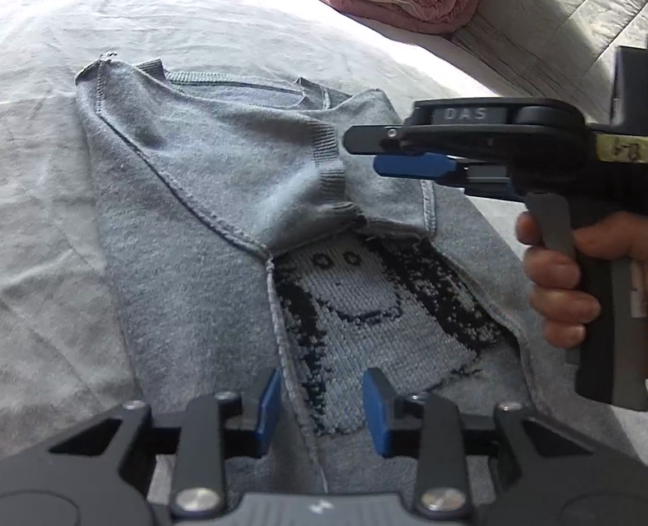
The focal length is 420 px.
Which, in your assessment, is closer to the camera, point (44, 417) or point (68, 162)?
point (44, 417)

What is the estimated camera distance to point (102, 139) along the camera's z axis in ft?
0.718

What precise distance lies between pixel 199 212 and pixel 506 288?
0.714ft

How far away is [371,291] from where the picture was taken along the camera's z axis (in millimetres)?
234

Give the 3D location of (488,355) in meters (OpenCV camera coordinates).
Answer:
(0.104, 0.057, 0.245)

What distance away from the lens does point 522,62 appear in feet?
3.127

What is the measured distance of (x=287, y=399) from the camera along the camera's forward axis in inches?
6.59

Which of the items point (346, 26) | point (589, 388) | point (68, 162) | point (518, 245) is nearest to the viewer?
point (589, 388)

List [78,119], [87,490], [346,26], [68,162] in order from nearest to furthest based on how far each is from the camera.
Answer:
[87,490] → [68,162] → [78,119] → [346,26]

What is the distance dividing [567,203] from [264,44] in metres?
0.432

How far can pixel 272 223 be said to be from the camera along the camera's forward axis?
22.3cm

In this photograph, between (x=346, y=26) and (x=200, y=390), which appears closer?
(x=200, y=390)

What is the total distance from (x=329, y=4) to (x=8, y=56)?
0.720m

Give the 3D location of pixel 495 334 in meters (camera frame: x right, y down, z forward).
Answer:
(0.113, 0.046, 0.258)

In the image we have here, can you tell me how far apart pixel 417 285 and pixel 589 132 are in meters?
0.141

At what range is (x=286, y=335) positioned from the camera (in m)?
0.187

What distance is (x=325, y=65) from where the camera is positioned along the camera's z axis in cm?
49.9

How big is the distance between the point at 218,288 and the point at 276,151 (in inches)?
5.34

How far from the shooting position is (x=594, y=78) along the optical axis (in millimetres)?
815

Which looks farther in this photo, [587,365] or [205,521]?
[587,365]

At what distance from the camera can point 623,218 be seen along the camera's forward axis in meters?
0.160

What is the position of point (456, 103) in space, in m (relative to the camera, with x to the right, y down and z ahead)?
(0.062, -0.075, 0.181)

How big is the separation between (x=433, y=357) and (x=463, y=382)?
0.024 m
